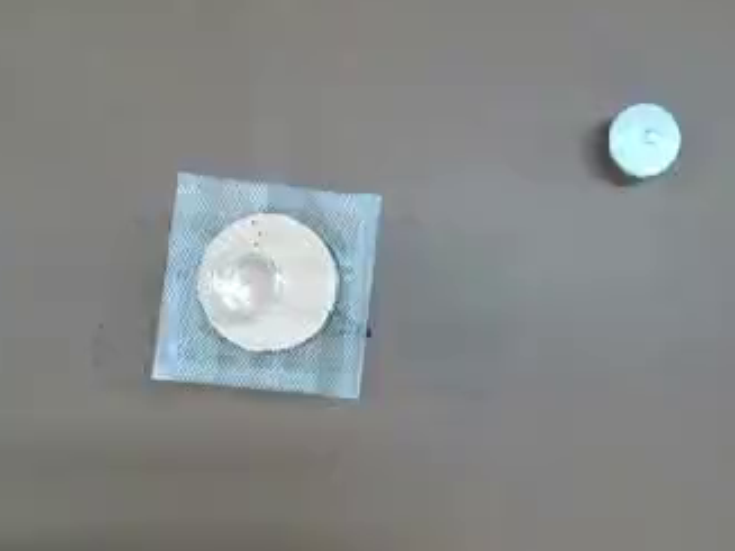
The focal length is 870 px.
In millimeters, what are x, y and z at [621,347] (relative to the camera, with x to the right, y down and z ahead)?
(193, 55, 652)

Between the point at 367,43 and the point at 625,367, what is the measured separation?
31.3 cm

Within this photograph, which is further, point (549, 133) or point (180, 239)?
point (549, 133)

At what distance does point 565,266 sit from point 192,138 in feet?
0.974

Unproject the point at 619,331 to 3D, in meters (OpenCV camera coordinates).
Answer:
(0.191, 0.043, 0.653)

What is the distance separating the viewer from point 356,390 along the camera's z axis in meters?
0.531

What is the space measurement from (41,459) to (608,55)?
526mm

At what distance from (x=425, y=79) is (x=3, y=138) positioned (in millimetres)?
321

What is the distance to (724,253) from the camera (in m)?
0.654

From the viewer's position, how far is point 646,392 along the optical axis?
649 millimetres

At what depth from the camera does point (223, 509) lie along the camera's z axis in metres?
0.651

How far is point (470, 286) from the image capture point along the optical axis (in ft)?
2.156

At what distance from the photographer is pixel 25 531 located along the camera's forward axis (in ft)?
2.142

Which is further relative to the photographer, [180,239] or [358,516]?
[358,516]

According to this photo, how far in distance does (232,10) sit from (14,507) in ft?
1.344

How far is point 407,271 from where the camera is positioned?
659 millimetres

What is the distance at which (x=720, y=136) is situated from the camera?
0.660 m

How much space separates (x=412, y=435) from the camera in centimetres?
65.2

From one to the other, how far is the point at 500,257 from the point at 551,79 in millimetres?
140

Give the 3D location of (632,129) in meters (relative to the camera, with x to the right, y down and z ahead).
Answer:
(0.192, -0.104, 0.630)
